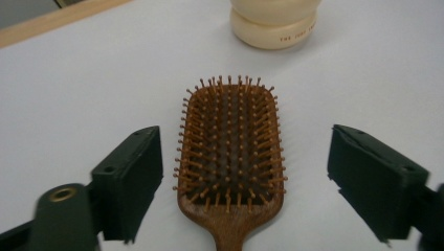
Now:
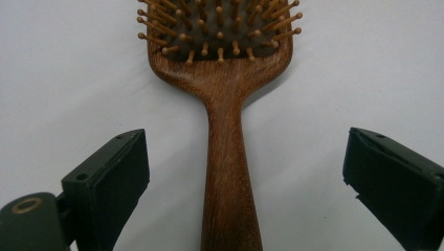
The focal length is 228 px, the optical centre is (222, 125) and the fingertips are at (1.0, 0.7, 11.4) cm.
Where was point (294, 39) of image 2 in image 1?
[285, 184]
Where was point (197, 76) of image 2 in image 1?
[210, 217]
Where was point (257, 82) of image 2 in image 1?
[254, 224]
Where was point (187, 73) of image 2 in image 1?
[204, 214]
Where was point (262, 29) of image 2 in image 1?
[258, 176]
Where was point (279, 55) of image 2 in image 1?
[272, 203]
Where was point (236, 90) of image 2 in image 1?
[238, 230]
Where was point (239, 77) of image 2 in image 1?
[241, 220]
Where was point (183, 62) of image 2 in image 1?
[202, 205]
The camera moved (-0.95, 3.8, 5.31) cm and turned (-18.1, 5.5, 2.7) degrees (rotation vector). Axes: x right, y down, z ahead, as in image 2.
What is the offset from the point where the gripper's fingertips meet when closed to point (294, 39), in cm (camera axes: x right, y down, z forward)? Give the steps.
Match in image 1: (285, 184)
Lens distortion: small
Corrected for the turn = (285, 184) rotated by (18.1, -5.5, -2.7) degrees = (261, 108)
Shift in y = 108 − 39 = 69 px
Pixels from centre = 108 − 125 = -17 px
Depth = (focal length × move down − pixels from centre × move ahead) / shift = (228 × 3.8 − (-17) × 5.31) / 69 = (866.4 − (-90.27)) / 69 = 956.67 / 69 = 13.9 cm
Right of the camera = (x − centre x) × depth / focal length = (294 − 222) × 13.9 / 228 = 4.4 cm
Down from the camera = (y − centre y) × depth / focal length = (39 − 125) × 13.9 / 228 = -5.2 cm
Offset = (right, down, depth) − fingertips = (4.4, -5.2, 13.9) − (1.0, 0.7, 11.4) = (3.4, -5.9, 2.5) cm
Would closing now pinch that exact spot? no
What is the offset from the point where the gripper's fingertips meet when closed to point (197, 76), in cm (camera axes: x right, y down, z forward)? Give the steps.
Match in image 1: (210, 217)
Lens distortion: small
Corrected for the turn = (210, 217) rotated by (18.1, -5.5, -2.7) degrees = (192, 142)
Shift in y = 142 − 76 = 66 px
Pixels from centre = 142 − 125 = 17 px
Depth = (focal length × move down − pixels from centre × move ahead) / shift = (228 × 3.8 − 17 × 5.31) / 66 = (866.4 − 90.27) / 66 = 776.13 / 66 = 11.8 cm
Right of the camera = (x − centre x) × depth / focal length = (197 − 222) × 11.8 / 228 = -1.3 cm
Down from the camera = (y − centre y) × depth / focal length = (76 − 125) × 11.8 / 228 = -2.5 cm
Offset = (right, down, depth) − fingertips = (-1.3, -2.5, 11.8) − (1.0, 0.7, 11.4) = (-2.3, -3.2, 0.4) cm
Would closing now pinch that exact spot? no
